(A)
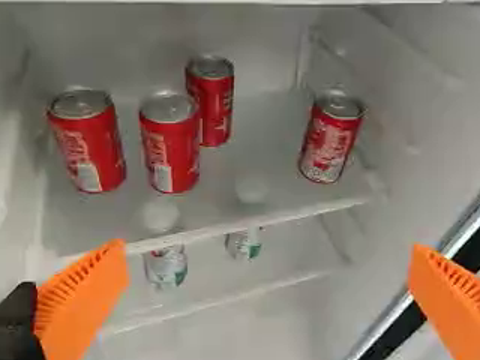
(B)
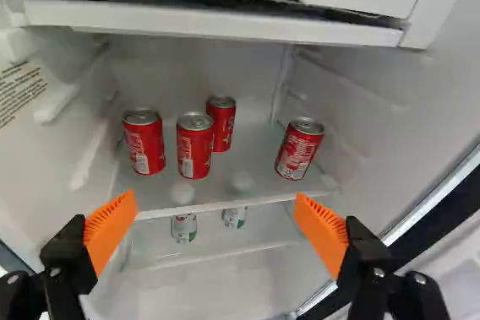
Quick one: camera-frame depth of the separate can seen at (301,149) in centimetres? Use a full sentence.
From the look of it, the separate can seen at (301,149) is 32 cm from the camera.
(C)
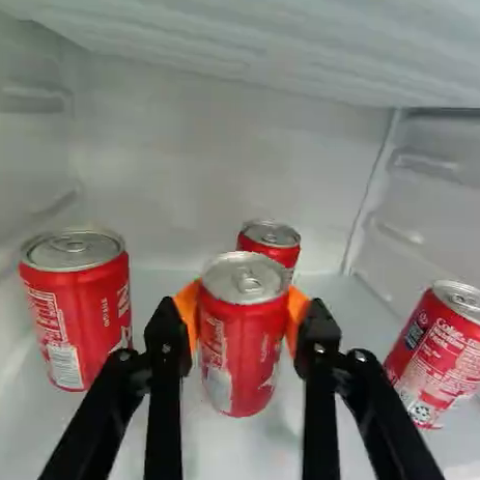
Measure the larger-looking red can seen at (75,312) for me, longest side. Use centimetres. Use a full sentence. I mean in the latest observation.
Measured along its longest side, the larger-looking red can seen at (75,312) is about 11 cm.
